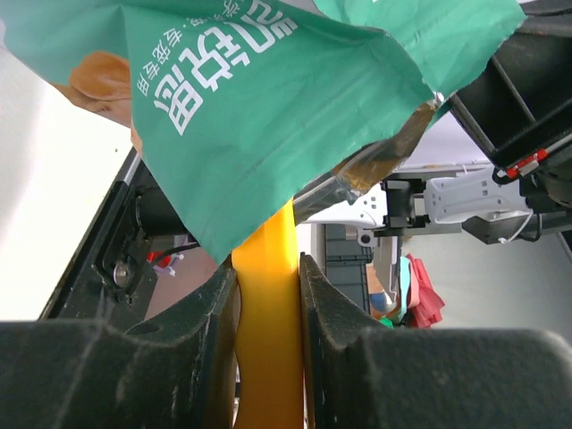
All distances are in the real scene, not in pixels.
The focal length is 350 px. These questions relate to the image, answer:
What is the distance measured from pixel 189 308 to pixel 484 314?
304.2cm

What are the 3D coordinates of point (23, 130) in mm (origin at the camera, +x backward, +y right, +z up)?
(-281, -215, 72)

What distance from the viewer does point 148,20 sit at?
0.126 m

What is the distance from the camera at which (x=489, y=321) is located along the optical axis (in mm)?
2593

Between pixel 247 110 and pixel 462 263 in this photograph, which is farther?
pixel 462 263

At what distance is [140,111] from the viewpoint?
132 mm

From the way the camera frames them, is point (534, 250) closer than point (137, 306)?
No

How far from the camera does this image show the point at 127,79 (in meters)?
0.150

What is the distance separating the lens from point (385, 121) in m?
0.118

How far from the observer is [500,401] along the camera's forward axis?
29mm

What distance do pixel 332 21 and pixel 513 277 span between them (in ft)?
10.613

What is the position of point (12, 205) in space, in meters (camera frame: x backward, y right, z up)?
(-0.268, -0.214, 0.011)

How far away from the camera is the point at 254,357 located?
0.111 m

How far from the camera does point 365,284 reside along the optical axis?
2.550 meters

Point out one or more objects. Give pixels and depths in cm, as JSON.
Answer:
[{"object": "scoop", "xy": [265, 268], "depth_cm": 12.2}]

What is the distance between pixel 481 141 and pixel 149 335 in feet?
0.586

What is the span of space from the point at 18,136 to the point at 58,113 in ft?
0.173

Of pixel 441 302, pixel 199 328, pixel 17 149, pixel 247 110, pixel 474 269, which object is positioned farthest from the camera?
pixel 474 269
